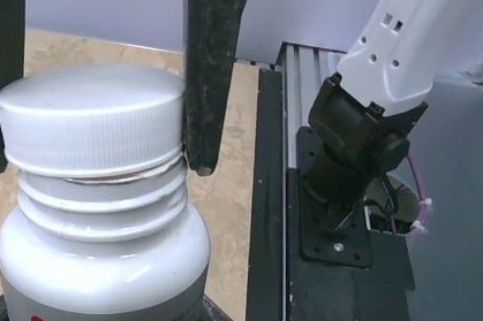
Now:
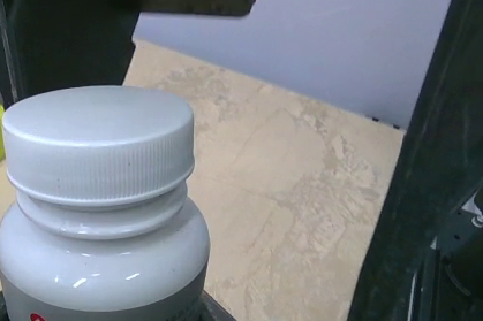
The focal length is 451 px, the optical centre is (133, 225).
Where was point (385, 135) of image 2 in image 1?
[244, 73]
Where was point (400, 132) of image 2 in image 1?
[256, 67]
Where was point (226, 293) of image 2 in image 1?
hidden
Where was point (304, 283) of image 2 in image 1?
hidden
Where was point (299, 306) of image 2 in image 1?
hidden
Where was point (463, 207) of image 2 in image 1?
[314, 126]
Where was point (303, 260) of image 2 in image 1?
hidden
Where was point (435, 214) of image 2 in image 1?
moved
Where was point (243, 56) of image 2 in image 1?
[102, 22]
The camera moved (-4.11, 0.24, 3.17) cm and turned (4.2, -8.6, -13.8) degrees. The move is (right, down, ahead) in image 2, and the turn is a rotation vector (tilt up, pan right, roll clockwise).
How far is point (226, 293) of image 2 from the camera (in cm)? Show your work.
Same point in image 1: hidden, so can't triangulate
Depth ≈ 41.9 cm
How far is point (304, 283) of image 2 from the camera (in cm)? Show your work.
Same point in image 1: hidden, so can't triangulate
Depth ≈ 43.5 cm
